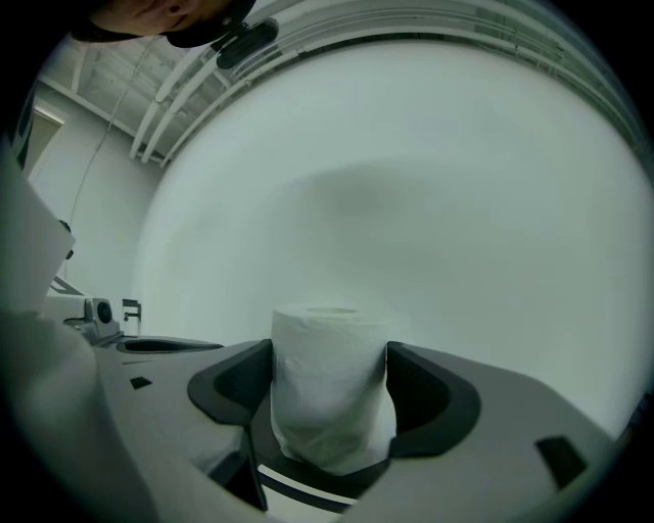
Is the camera closer to point (273, 179) than to point (382, 257)? Answer yes or no.
No

Depth estimate for point (297, 266), please. Give it in centimetres. Number only.
19.0

So how far away from us is point (322, 120) in this picture? Give it in centimetres. Number only.
24.7

